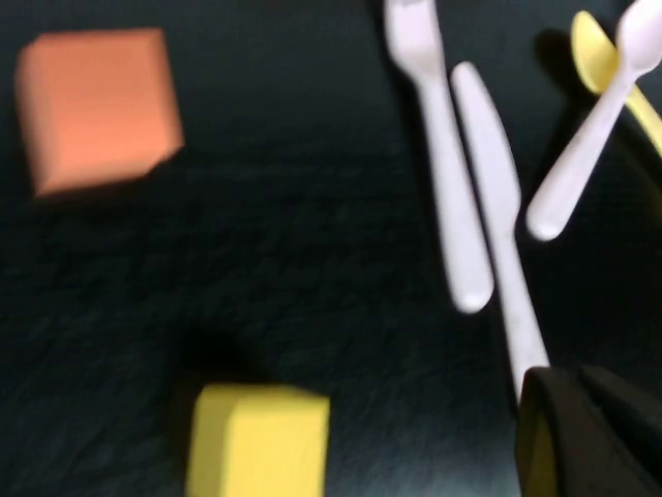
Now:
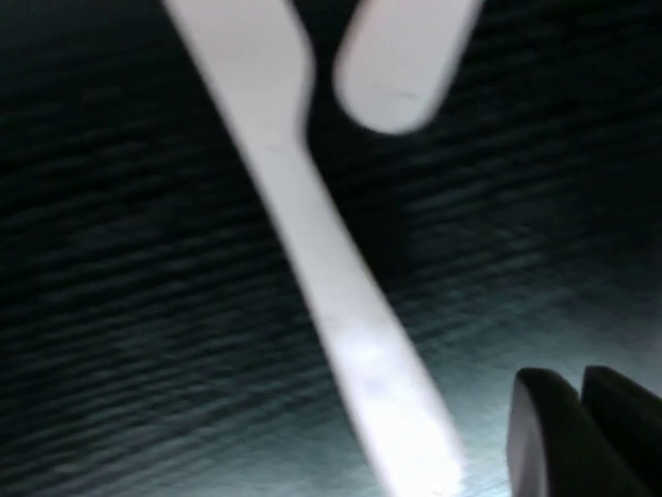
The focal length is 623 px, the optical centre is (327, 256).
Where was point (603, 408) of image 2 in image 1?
on the gripper
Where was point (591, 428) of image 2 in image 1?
on the gripper
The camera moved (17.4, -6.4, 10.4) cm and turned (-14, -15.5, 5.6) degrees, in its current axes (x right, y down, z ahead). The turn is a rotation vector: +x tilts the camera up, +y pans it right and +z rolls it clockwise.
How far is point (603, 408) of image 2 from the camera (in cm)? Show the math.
Match in image 1: it moves with the camera, so can't triangulate
Estimated depth ≈ 10.3 cm
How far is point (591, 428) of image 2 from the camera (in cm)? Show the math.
Match in image 1: it moves with the camera, so can't triangulate
Estimated depth ≈ 8.9 cm
